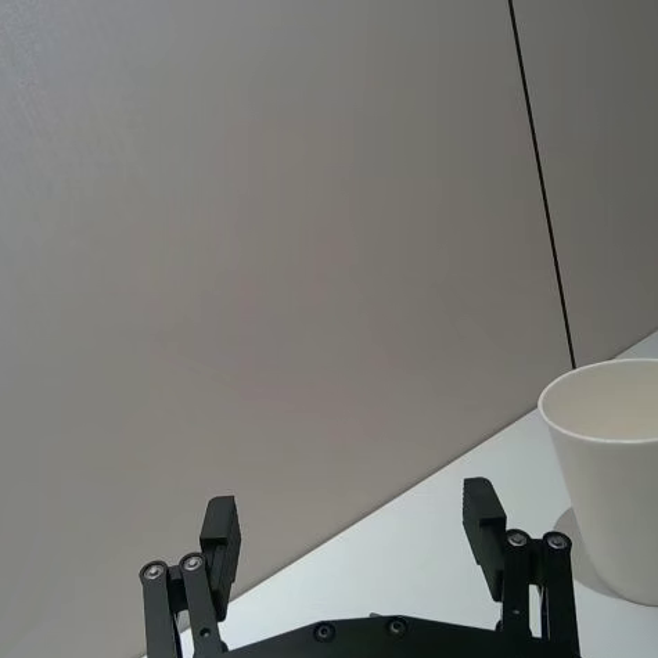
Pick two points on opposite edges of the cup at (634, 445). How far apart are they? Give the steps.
True size: about 12.6 cm
Edges: (634, 359), (634, 601)
Size in pixels = 601 - 359 = 242 px
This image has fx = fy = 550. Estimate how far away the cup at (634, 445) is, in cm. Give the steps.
Distance = focal length * true size / size in pixels = 550 * 12.6 / 242 = 28.6 cm
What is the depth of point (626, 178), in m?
0.52
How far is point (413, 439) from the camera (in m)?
0.44
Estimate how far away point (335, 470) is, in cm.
40.6
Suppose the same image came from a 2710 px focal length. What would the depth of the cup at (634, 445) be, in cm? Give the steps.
Distance = focal length * true size / size in pixels = 2710 * 12.6 / 242 = 141.1 cm
